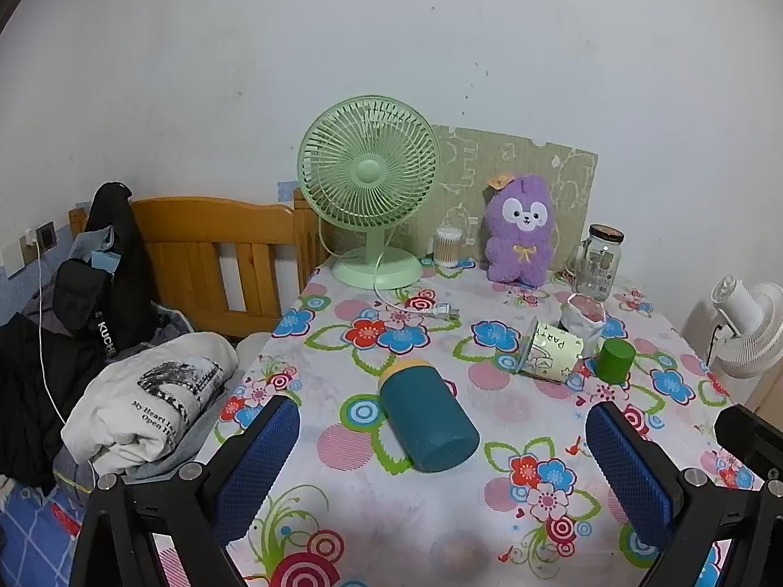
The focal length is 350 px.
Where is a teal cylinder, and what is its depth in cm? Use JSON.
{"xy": [435, 430], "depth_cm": 28.0}
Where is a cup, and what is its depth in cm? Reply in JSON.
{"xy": [550, 352], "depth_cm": 39.4}
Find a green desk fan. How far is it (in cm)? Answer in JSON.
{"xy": [367, 161], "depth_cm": 45.4}
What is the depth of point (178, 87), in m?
0.527
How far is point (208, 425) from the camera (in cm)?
43.4
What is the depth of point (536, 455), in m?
0.317
